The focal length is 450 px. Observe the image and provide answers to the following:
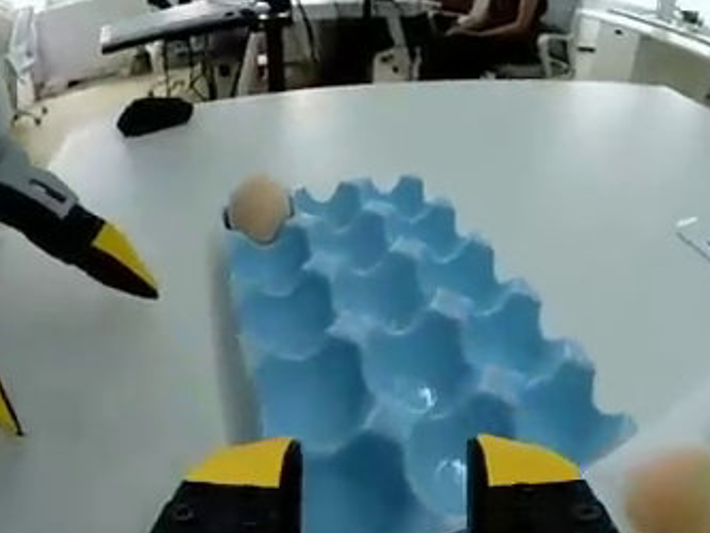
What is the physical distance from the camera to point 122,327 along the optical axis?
0.784ft

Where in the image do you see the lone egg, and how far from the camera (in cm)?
[259, 210], 26.3 cm

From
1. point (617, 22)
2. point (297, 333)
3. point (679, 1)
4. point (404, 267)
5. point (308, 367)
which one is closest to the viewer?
point (308, 367)

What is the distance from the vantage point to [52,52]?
132.51 inches

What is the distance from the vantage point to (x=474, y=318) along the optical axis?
0.212 m

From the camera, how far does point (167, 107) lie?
0.489 m

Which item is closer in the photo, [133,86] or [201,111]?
[201,111]

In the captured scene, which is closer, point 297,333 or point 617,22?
point 297,333

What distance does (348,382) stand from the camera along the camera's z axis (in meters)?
0.183

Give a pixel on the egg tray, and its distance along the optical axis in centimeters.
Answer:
(397, 333), 20.5 centimeters

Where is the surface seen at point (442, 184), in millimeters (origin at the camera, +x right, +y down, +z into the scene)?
(75, -70, 377)

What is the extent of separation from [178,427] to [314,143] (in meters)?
0.325

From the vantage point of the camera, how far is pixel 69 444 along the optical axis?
174 millimetres

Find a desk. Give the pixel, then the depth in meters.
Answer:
(546,163), 0.422 meters

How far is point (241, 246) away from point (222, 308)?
0.124 ft

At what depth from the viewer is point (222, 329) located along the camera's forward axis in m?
0.242

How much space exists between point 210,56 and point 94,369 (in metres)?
2.283

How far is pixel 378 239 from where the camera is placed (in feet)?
0.858

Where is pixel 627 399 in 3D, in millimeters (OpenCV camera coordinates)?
(141, 73, 198)

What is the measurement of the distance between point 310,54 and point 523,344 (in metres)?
2.247
